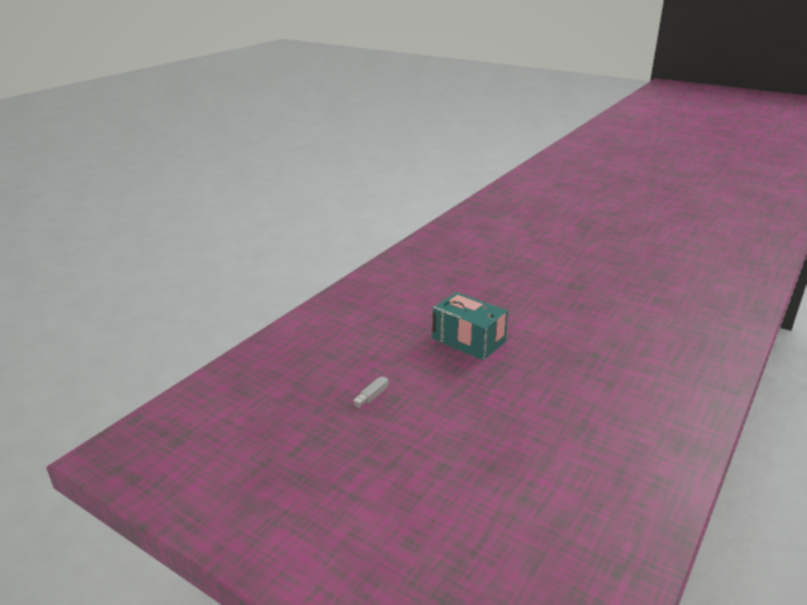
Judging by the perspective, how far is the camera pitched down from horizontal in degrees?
30°
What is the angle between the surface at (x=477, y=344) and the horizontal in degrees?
90°
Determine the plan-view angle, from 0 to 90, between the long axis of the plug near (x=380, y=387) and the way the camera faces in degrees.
35°
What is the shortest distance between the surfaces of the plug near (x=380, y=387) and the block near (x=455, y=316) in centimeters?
10 centimetres
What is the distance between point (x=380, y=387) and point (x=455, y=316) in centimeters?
12 centimetres
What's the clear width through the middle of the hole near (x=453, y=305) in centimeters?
2 centimetres
